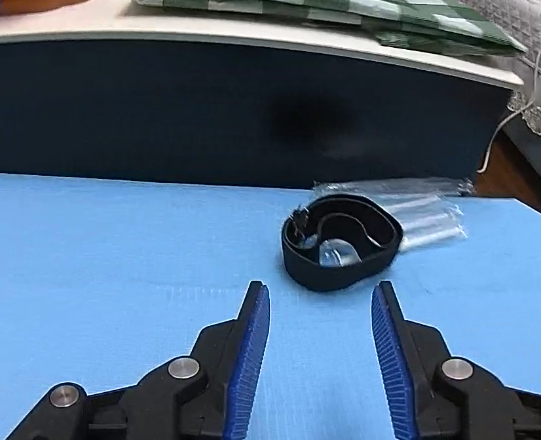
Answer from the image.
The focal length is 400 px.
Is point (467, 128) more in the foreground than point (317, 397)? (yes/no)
No
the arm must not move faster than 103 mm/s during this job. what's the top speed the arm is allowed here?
103 mm/s
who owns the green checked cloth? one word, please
unknown
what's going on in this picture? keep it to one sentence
a gripper with blue ribbed fingertips is open over a light blue surface, with a looped black band and some clear plastic packaging in front of it.
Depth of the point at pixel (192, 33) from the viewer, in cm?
19.1
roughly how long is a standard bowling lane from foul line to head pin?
about 60 feet
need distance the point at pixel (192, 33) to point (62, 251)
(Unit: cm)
13.7
